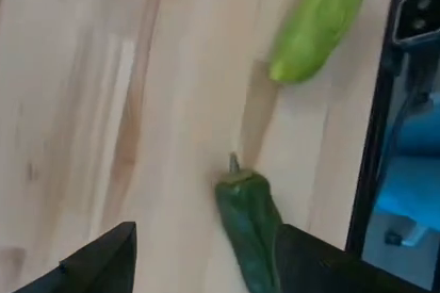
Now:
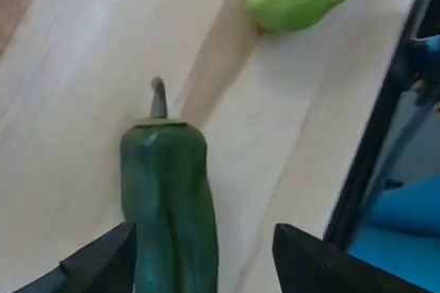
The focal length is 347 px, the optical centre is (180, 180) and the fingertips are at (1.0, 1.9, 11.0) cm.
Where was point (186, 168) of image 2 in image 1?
[261, 201]
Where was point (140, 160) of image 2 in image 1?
[235, 203]
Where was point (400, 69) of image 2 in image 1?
[388, 63]
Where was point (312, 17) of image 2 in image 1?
[316, 70]
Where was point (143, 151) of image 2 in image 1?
[233, 198]
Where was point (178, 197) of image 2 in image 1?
[259, 218]
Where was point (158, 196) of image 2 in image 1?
[249, 221]
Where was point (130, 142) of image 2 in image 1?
[222, 192]
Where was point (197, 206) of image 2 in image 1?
[273, 219]
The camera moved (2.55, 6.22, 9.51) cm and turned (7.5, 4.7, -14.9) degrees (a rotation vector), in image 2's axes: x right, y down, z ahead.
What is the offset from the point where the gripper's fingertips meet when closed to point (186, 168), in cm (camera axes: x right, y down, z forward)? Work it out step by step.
Match in image 1: (261, 201)
Lens distortion: small
Without the rotation = (261, 201) rotated by (-7.5, -4.7, 14.9) degrees = (219, 263)
Parallax in y = 263 - 168 = 95 px
Pixels from centre = 263 - 180 = 83 px
Depth = (focal length × move down - pixels from centre × move ahead) / parallax = (347 × 6.22 - 83 × 9.51) / 95 = (2158.34 - 789.33) / 95 = 1369.01 / 95 = 14.4 cm
Right of the camera = (x - centre x) × depth / focal length = (186 - 180) × 14.4 / 347 = 0.2 cm
Down from the camera = (y - centre y) × depth / focal length = (168 - 180) × 14.4 / 347 = -0.5 cm
From the fingertips = (right, down, depth) - fingertips = (0.2, -0.5, 14.4) - (1.0, 1.9, 11.0) = (-0.8, -2.4, 3.4) cm
Is that point where the fingertips would close? no
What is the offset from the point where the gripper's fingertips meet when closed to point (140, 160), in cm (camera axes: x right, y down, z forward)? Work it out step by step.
Match in image 1: (235, 203)
Lens distortion: small
Without the rotation = (235, 203) rotated by (-7.5, -4.7, 14.9) degrees = (193, 258)
Parallax in y = 258 - 160 = 98 px
Pixels from centre = 258 - 180 = 78 px
Depth = (focal length × move down - pixels from centre × move ahead) / parallax = (347 × 6.22 - 78 × 9.51) / 98 = (2158.34 - 741.78) / 98 = 1416.56 / 98 = 14.5 cm
Right of the camera = (x - centre x) × depth / focal length = (140 - 180) × 14.5 / 347 = -1.7 cm
Down from the camera = (y - centre y) × depth / focal length = (160 - 180) × 14.5 / 347 = -0.8 cm
From the fingertips = (right, down, depth) - fingertips = (-1.7, -0.8, 14.5) - (1.0, 1.9, 11.0) = (-2.7, -2.7, 3.5) cm
Is that point where the fingertips would close? no
